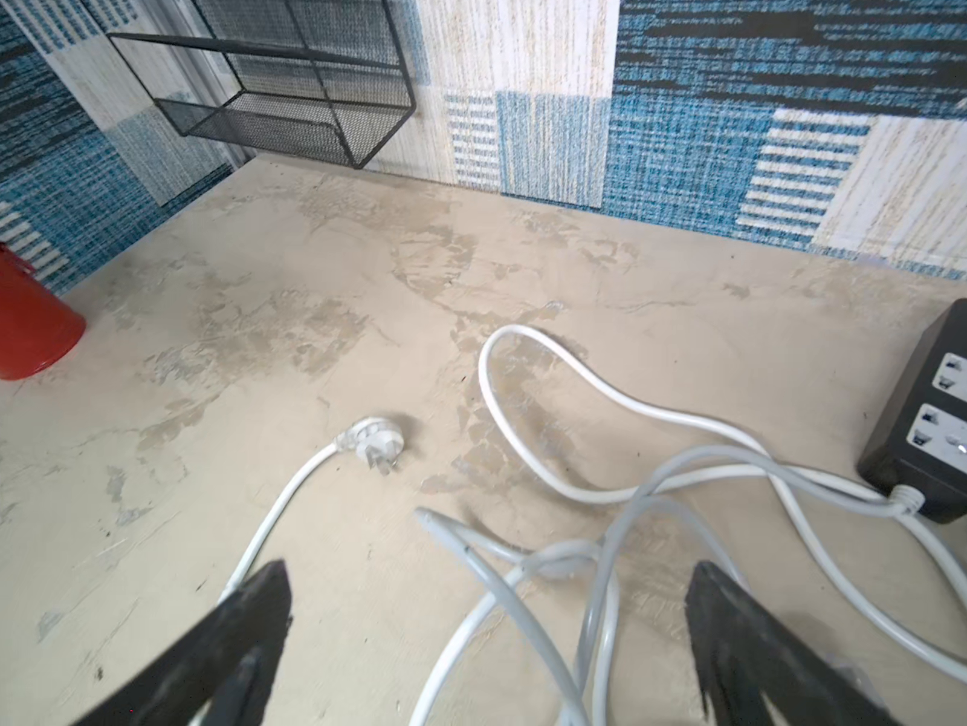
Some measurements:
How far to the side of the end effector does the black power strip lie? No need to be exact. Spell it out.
Right twenty-six centimetres

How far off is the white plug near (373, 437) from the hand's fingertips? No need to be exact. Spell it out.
Twenty-two centimetres

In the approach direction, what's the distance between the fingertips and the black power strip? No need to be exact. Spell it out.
Thirteen centimetres

